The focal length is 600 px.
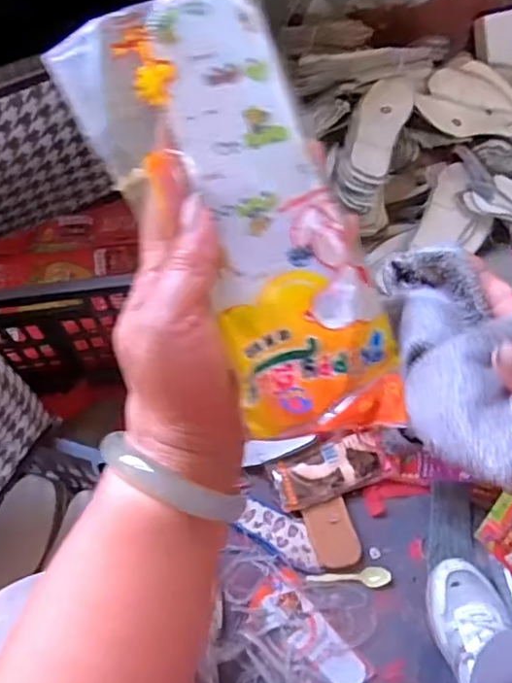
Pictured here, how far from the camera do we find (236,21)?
0.858 feet

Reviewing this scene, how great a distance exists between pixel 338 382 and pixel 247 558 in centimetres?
55.2

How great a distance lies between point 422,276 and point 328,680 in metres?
0.603

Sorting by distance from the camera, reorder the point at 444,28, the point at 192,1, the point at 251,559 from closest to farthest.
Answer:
the point at 192,1 < the point at 251,559 < the point at 444,28

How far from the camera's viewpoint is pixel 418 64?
97.0 cm

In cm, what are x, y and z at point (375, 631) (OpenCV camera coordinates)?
(15.3, 37.1, 74.9)

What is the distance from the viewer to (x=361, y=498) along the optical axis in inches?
32.06

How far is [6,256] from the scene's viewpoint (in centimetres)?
96.3

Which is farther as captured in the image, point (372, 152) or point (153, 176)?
point (372, 152)

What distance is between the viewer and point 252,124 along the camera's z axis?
0.265 meters

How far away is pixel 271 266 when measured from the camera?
0.277 meters

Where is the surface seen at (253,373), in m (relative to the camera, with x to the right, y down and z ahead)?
(-0.001, 0.015, 0.270)

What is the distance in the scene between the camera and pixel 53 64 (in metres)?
0.246

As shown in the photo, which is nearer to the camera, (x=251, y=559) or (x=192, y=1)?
(x=192, y=1)

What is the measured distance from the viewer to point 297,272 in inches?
10.81

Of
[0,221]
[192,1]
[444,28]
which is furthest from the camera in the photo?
[444,28]

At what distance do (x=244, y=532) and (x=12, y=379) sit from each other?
426 millimetres

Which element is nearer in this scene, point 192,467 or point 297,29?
point 192,467

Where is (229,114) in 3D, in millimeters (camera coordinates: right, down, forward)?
(-11, -96, 262)

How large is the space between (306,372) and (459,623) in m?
0.573

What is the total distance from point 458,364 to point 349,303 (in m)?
0.056

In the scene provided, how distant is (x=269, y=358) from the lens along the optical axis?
0.275 m

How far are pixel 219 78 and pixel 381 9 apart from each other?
1.033 metres
